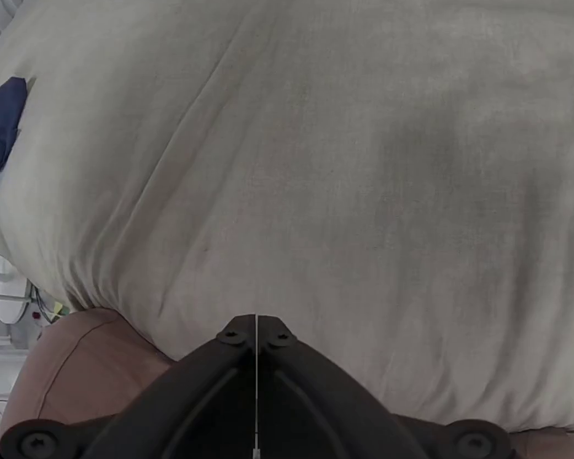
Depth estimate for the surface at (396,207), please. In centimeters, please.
17.4 cm.

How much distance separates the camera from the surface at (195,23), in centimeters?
25.0 cm.

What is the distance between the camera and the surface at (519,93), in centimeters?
15.9 cm.

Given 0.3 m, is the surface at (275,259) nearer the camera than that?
Yes.

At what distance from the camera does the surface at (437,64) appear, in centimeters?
17.9 cm.

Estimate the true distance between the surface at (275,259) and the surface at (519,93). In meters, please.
0.195 m.

